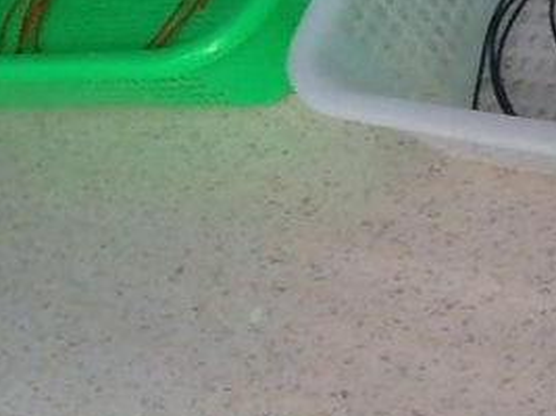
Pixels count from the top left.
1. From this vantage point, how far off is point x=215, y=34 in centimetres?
42.0
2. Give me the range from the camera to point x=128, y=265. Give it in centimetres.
51.2
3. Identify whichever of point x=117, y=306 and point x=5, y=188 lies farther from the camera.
point x=5, y=188
